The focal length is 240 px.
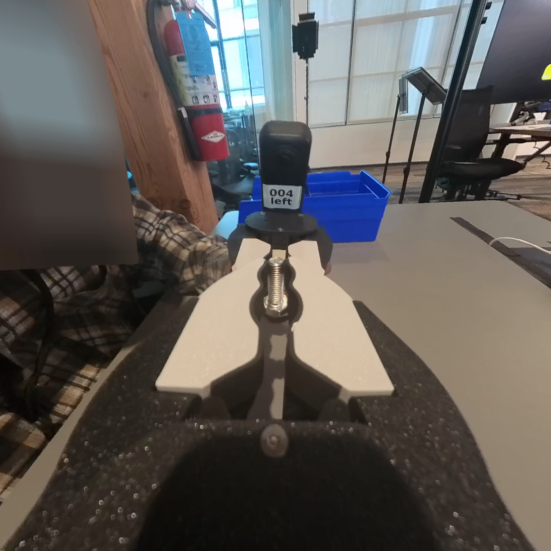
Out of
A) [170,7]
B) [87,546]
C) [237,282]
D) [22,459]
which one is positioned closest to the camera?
[87,546]

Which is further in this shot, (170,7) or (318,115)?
(318,115)

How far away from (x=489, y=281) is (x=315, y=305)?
16.16 inches

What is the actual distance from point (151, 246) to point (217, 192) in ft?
6.965

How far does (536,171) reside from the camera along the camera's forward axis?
142.80 inches

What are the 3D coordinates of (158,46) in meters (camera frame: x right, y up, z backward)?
(-0.273, 0.530, -0.553)

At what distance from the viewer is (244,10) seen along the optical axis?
354.5 cm

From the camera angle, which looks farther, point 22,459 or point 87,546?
point 22,459

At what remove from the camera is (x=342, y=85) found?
4089mm

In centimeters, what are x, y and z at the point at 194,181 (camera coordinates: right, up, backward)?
(-25.8, 29.8, -75.3)

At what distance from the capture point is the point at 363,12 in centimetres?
360.9

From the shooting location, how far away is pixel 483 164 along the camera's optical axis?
77.94 inches

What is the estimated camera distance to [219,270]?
33.5 centimetres

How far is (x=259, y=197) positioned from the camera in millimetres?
634

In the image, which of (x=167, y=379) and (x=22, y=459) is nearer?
(x=167, y=379)

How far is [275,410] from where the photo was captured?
225 millimetres

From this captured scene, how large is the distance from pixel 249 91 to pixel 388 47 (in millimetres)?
2315

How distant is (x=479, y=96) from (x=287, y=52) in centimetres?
287.1

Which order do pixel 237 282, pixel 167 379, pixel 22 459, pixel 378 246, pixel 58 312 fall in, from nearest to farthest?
1. pixel 167 379
2. pixel 237 282
3. pixel 22 459
4. pixel 58 312
5. pixel 378 246

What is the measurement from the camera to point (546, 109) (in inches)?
116.88

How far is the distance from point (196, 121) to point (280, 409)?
0.722m

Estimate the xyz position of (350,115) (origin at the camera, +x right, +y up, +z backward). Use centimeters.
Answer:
(135.8, 289.1, -430.5)

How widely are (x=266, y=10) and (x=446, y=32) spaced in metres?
2.767
